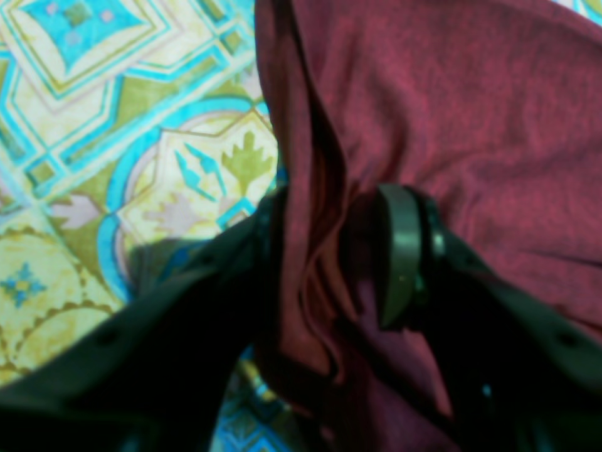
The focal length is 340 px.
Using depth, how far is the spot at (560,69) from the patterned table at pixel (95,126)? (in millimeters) 169 mm
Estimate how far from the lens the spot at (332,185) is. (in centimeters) 11.2 cm
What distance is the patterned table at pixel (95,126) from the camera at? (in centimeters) 12.3 cm
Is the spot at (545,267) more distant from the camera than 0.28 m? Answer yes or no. no
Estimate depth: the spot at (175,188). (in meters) 0.122 m
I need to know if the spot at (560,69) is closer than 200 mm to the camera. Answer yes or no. yes
